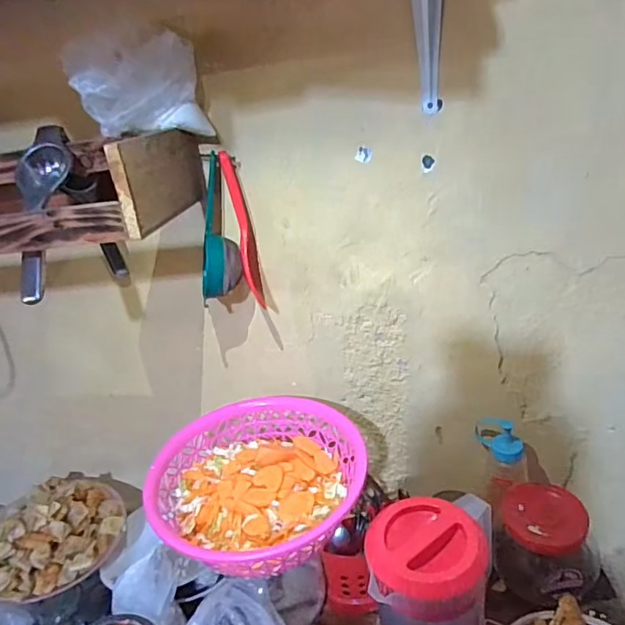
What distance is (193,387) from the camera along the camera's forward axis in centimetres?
81.0

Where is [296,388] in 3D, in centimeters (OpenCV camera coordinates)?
(-2.4, 11.4, 78.4)

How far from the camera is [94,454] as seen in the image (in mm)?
925

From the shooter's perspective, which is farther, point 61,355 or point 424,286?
point 61,355

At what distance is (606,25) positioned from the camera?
0.541 m

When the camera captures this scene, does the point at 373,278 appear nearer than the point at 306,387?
Yes

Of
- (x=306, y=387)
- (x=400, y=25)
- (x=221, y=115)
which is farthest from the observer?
(x=306, y=387)

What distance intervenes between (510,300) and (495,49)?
0.309 m

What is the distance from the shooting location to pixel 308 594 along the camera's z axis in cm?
72.9

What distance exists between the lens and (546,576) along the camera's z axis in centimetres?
66.6

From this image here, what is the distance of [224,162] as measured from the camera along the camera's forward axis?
633 mm

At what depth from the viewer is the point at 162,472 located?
638 millimetres

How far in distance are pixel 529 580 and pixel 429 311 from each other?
1.224 feet

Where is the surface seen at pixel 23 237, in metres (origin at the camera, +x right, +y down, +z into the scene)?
(-0.282, -0.073, 0.505)

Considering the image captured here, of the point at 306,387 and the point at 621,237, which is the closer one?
the point at 621,237

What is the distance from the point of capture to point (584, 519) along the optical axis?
66.1 centimetres

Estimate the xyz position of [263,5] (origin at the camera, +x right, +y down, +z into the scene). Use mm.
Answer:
(-55, -344, 582)

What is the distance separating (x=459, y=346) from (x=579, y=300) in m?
0.166

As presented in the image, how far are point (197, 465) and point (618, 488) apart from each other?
2.175 ft

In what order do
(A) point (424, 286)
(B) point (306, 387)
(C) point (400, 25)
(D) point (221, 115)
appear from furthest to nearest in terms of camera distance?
(B) point (306, 387) → (A) point (424, 286) → (D) point (221, 115) → (C) point (400, 25)

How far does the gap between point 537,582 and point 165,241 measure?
0.662 m

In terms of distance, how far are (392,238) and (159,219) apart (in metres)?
0.298

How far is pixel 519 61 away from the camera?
1.871 ft
